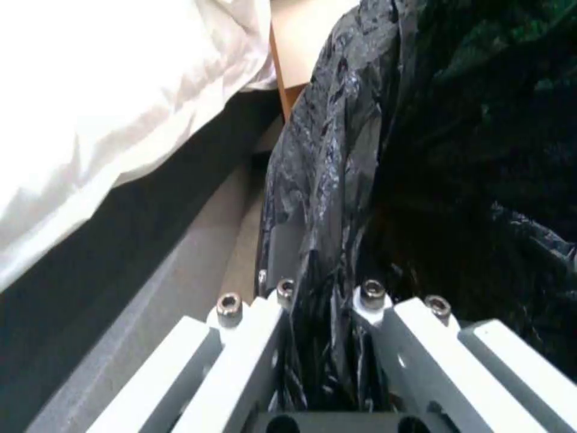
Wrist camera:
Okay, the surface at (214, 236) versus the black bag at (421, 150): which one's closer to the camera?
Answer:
The black bag at (421, 150)
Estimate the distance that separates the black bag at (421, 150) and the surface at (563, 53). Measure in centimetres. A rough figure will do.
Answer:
7 cm
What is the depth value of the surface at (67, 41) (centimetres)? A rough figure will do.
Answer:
28 cm
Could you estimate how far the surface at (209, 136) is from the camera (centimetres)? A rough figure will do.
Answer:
54 cm
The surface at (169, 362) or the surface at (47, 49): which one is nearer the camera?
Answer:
The surface at (169, 362)
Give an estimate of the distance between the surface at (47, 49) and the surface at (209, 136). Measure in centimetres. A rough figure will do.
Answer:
28 cm
